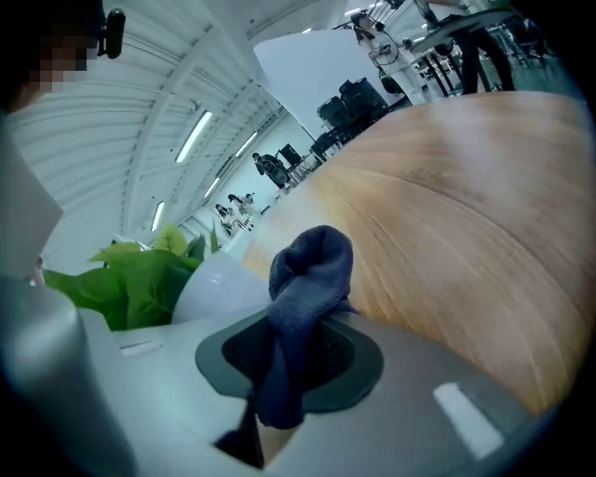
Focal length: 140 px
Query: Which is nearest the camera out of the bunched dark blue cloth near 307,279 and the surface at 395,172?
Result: the bunched dark blue cloth near 307,279
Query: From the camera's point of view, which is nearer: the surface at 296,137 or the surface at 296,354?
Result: the surface at 296,354
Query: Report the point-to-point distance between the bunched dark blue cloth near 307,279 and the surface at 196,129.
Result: roughly 3195 millimeters
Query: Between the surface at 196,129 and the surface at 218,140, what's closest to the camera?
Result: the surface at 196,129
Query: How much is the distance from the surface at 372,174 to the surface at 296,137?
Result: roughly 5777 millimeters
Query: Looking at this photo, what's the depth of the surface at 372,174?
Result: roughly 269 millimeters
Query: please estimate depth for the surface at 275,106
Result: roughly 3682 millimeters
